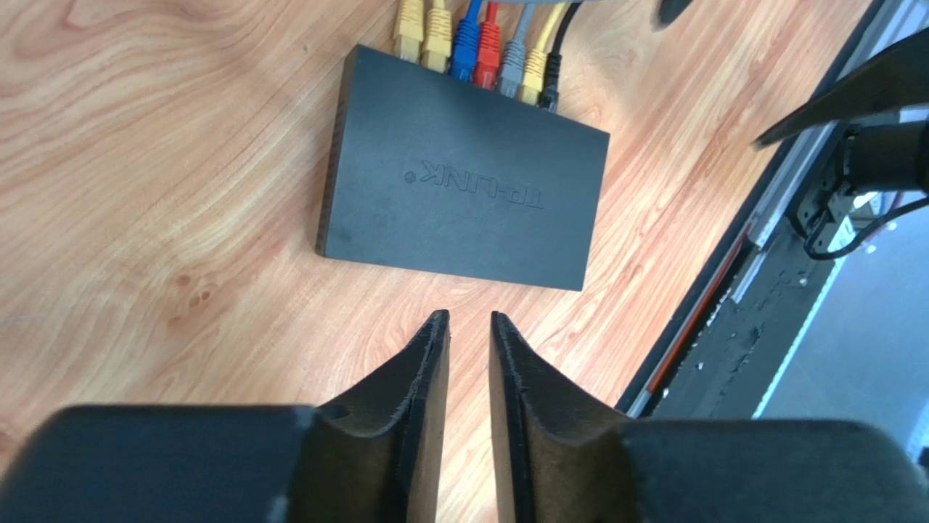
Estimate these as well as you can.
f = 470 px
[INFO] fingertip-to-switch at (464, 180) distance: 12 centimeters
